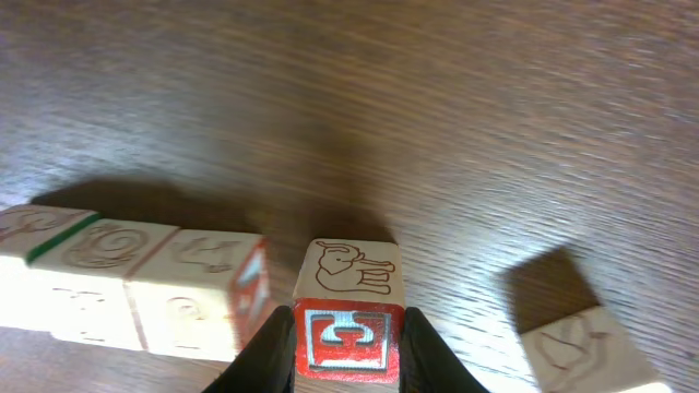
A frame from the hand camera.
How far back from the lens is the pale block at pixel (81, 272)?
100 mm
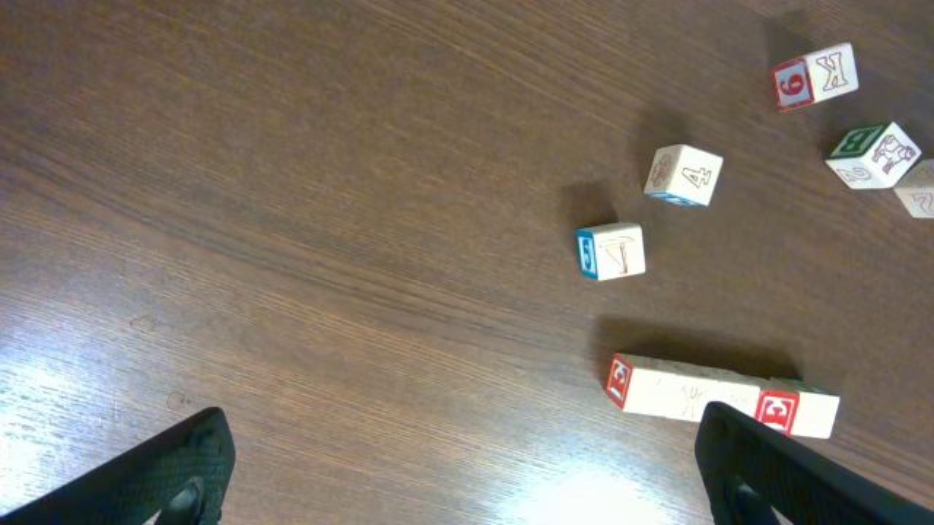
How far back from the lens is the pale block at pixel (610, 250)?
283 mm
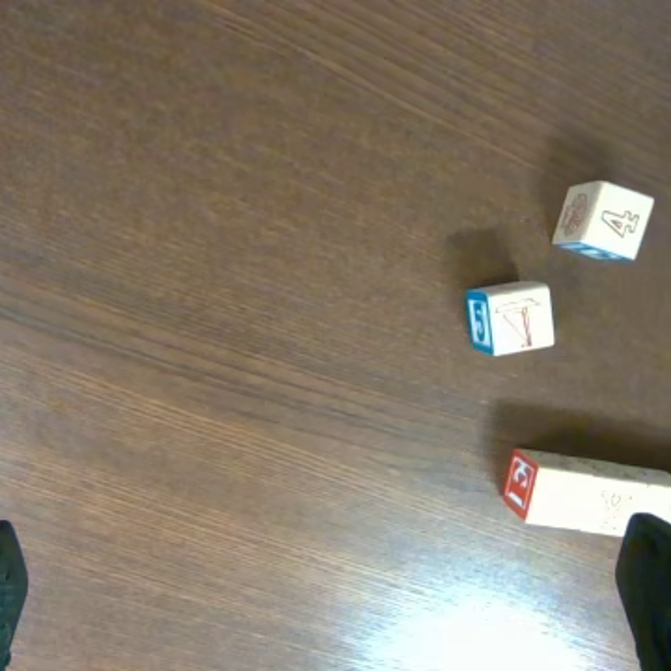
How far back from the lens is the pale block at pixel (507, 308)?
282 mm
